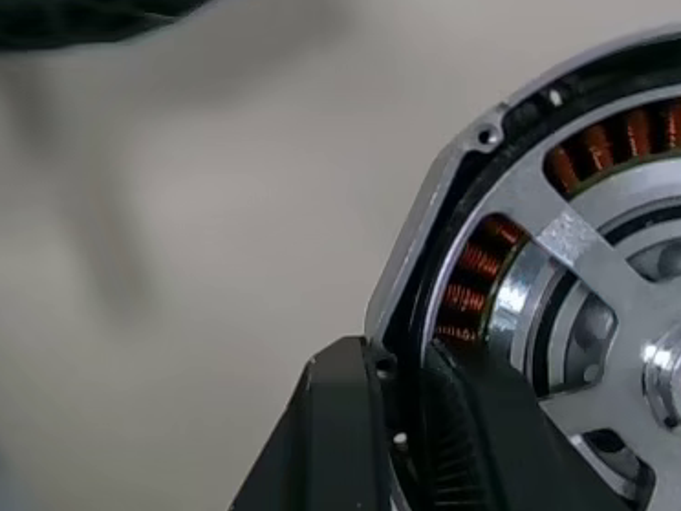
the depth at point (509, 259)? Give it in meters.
0.10 m
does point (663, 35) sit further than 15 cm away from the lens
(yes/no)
no
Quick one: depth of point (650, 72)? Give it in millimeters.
91 mm
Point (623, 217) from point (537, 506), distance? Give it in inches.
2 in
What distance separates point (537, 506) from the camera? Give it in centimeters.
6 cm
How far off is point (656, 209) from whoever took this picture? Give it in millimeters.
97 mm
